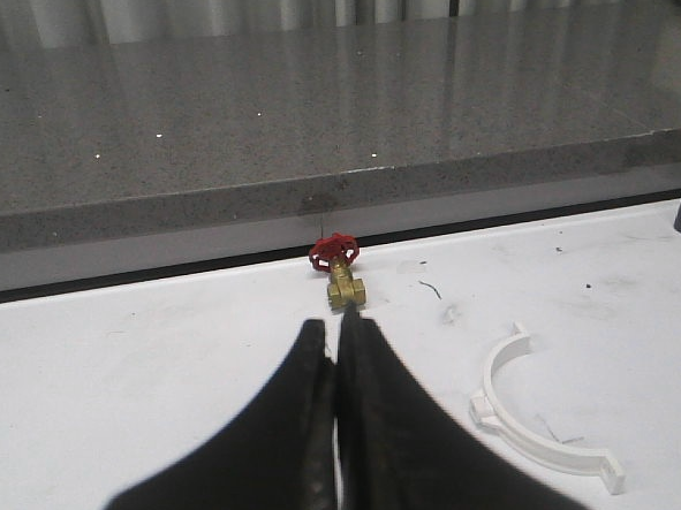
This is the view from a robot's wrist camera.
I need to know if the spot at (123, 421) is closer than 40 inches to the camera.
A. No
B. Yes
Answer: B. Yes
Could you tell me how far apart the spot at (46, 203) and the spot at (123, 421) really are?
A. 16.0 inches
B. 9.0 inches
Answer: B. 9.0 inches
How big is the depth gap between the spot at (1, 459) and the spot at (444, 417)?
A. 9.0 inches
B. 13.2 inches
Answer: B. 13.2 inches
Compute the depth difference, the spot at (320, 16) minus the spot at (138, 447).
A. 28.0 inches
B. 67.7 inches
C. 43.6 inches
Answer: A. 28.0 inches
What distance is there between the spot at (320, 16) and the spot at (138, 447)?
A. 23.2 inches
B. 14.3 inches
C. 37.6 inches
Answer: C. 37.6 inches
